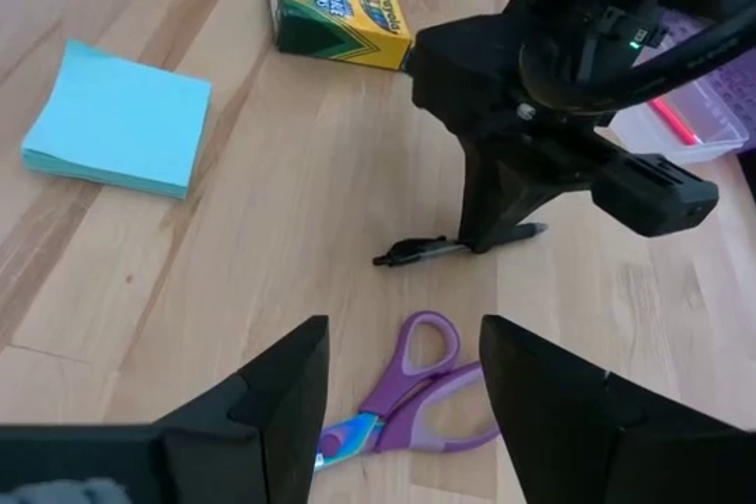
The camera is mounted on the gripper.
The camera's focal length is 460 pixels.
Question: Where does the yellow-green crayon box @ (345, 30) sit, left or right, with respect to the gripper?
Answer: Left

Question: How far do the arm's fingertips sit from the scissors?
Answer: 4.9 in

Question: What's the z-distance of the yellow-green crayon box from the camera?
Answer: 12.7 in

Question: For pointing straight at the yellow-green crayon box, is the needed shift up or down in the camera frame?
Answer: Up

